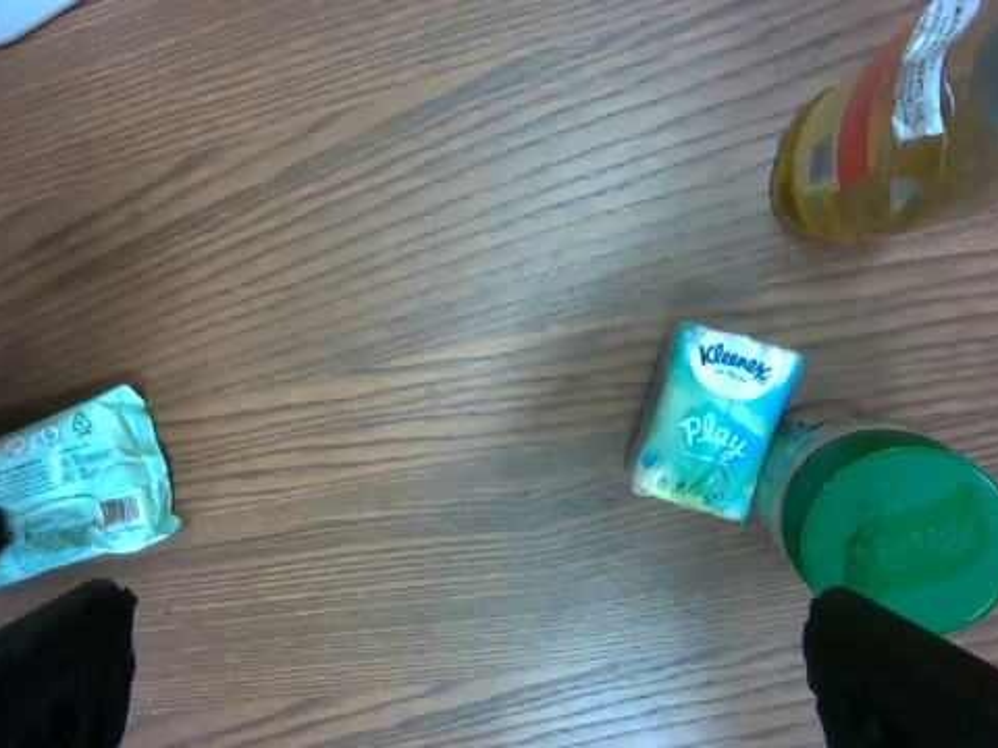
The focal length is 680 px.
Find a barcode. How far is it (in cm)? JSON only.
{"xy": [826, 148], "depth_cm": 22.0}
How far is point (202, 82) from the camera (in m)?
0.319
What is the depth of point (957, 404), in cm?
28.0
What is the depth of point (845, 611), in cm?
8.6
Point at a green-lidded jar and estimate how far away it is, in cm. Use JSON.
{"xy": [890, 518], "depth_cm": 21.4}
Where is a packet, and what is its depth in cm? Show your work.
Pixel: (71, 474)
Edges: (29, 427), (83, 560)
Span in pixels = sqrt((83 - 29)^2 + (560 - 427)^2) = 144 px
Real span: about 7.2 cm
Depth = focal length * real span / span in pixels = 680 * 7.2 / 144 = 34.0 cm
